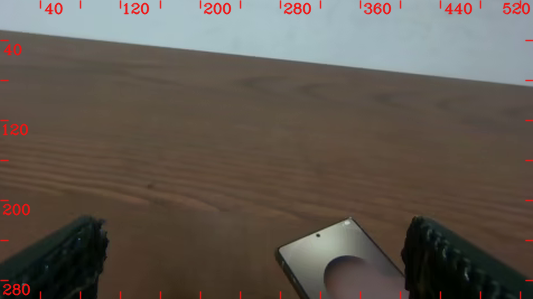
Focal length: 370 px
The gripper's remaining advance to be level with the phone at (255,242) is 5.9 inches.
